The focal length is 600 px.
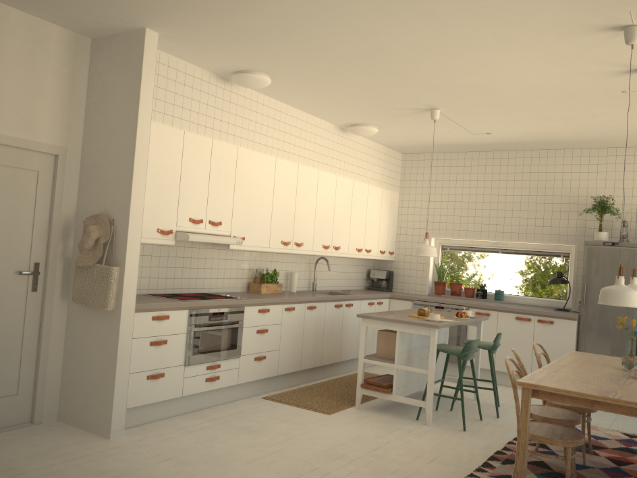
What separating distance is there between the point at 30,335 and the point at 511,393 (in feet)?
16.2

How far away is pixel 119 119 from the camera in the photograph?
14.1 ft

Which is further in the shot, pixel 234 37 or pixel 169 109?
pixel 169 109

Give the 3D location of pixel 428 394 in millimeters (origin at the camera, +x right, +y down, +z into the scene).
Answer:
(938, 1330, 5147)

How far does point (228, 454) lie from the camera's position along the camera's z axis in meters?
4.05

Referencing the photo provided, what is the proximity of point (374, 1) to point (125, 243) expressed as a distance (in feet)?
7.59

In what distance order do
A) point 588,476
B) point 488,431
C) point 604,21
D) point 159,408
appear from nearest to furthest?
point 604,21 < point 588,476 < point 159,408 < point 488,431

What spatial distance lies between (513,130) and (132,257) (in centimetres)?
440

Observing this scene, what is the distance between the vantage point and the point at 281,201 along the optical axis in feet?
20.2

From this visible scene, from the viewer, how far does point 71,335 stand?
445cm

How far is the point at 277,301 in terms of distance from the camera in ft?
18.9

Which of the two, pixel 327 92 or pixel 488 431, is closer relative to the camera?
pixel 488 431

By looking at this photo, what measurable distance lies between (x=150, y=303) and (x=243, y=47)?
204 centimetres

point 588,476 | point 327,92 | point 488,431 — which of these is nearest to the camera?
point 588,476

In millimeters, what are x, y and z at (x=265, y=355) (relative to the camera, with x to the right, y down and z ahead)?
(-503, 1105, 5692)

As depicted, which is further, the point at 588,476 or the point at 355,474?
the point at 588,476

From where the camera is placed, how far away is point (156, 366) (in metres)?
4.55

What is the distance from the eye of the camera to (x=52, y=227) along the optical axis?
4.36 meters

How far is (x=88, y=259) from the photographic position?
426 cm

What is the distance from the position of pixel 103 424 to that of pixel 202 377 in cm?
96

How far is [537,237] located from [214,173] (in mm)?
4303

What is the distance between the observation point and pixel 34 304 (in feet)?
14.1

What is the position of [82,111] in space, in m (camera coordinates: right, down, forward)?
(-1.79, -0.97, 4.52)
